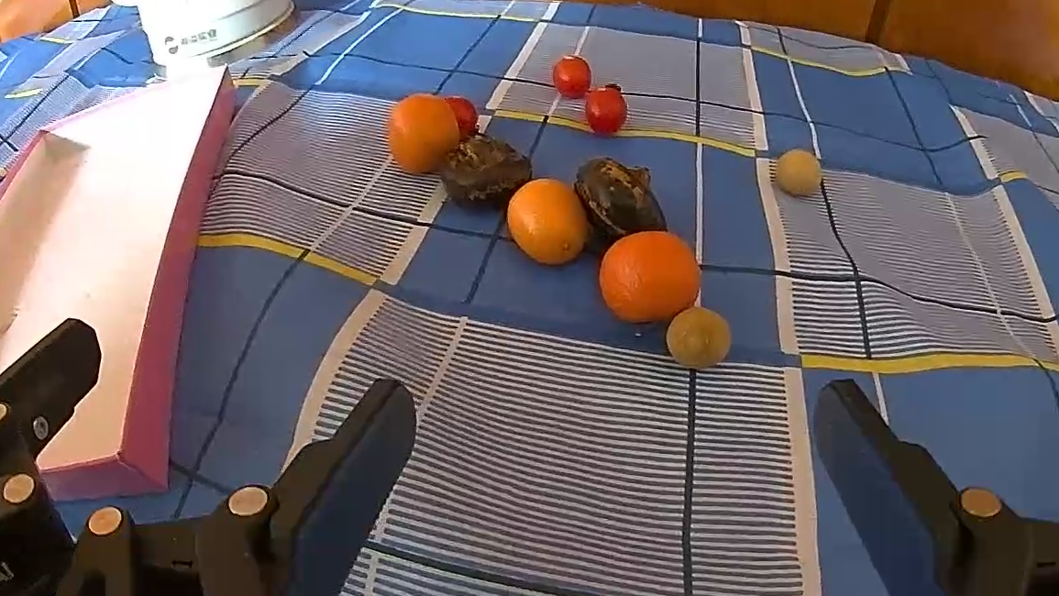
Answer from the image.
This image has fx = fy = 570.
**Question:** With pixel rows counted downward from the top edge, which has the smaller row number, the small yellow fruit at (700, 339) or the dark fruit at (480, 170)?
A: the dark fruit
B: the small yellow fruit
**Answer:** A

**Question:** Would pushing the dark fruit at (480, 170) to the right, as seen from the camera, move it toward the small yellow fruit at (700, 339)?
A: no
B: yes
**Answer:** B

**Question:** Sweeping your eyes left to right across the picture, which one do you see second, the dark fruit at (480, 170) or the small yellow fruit at (700, 339)?
A: the small yellow fruit
B: the dark fruit
**Answer:** A

